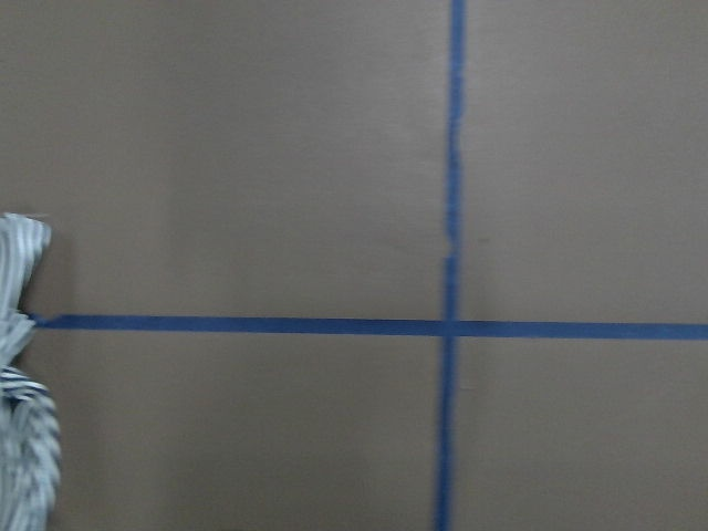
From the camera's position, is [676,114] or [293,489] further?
[676,114]

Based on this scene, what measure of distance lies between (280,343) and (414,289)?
0.306 feet

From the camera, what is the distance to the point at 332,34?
35.9 centimetres

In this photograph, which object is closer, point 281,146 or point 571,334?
point 571,334

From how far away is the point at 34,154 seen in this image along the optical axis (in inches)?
13.90

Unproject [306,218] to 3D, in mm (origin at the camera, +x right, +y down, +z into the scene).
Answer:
(-32, -30, 341)

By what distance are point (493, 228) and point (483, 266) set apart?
2.6 cm

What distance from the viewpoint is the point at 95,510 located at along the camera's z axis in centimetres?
31.8

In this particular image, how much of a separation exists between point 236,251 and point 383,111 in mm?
138

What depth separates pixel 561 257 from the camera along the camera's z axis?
1.087 feet

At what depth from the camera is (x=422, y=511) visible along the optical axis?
1.026 feet

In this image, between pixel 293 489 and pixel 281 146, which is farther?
pixel 281 146

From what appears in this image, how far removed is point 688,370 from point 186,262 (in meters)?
0.328

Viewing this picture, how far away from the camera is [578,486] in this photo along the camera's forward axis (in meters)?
0.312

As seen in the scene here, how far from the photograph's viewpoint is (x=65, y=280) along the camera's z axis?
0.339 m

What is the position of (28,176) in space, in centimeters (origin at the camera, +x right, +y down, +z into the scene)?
(-22.5, -6.0, 35.1)

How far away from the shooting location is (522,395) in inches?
12.61

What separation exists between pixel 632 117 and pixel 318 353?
26.1 cm

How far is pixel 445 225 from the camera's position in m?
0.337

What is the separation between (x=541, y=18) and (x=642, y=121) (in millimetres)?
99

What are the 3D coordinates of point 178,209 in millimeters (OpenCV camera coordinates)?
(-119, -37, 344)
